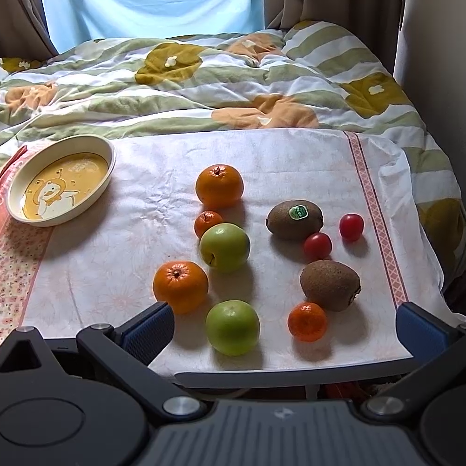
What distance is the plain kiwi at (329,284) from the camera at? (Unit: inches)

13.4 in.

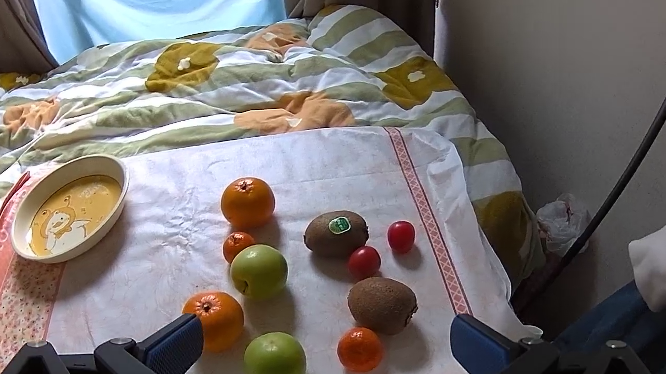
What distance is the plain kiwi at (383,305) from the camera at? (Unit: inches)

12.9 in.

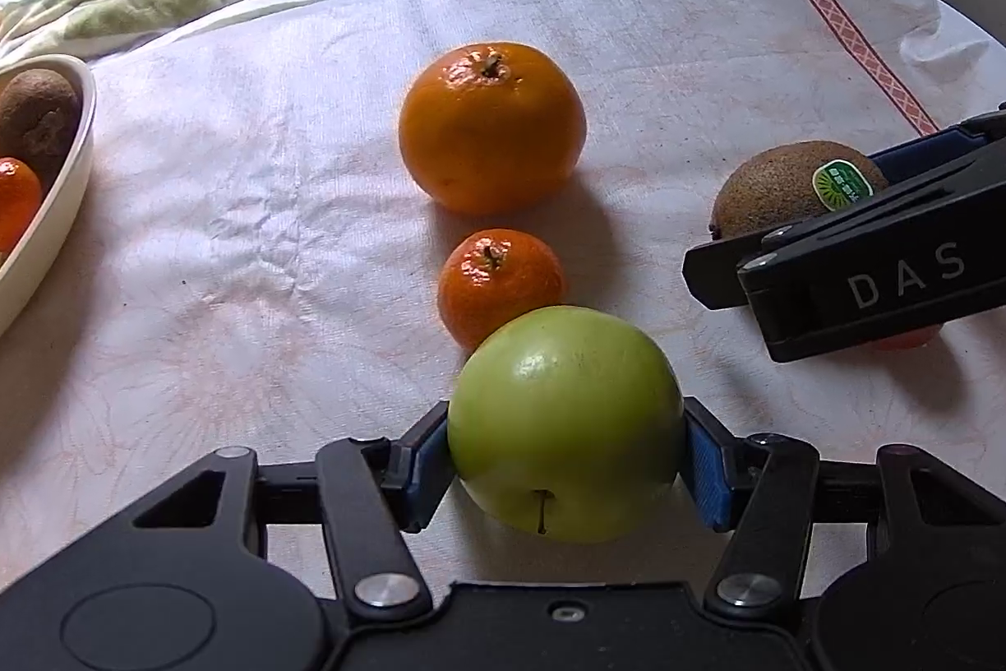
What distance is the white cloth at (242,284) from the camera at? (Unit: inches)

7.4 in.

